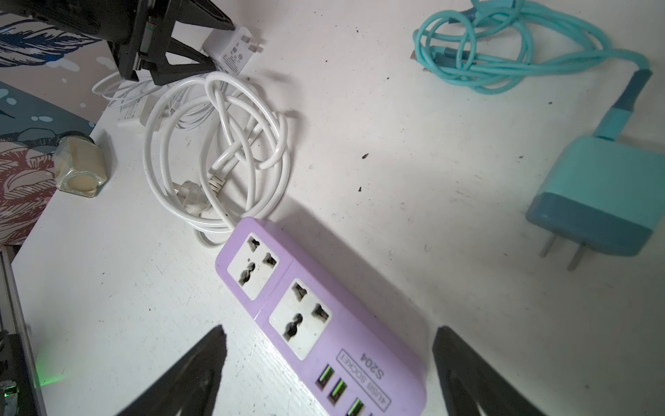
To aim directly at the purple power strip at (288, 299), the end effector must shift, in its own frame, down.
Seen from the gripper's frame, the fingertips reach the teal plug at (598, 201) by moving 129 mm right, 39 mm up and 40 mm forward.
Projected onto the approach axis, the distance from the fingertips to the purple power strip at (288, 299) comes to 50 mm.
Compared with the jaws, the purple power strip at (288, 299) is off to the left.
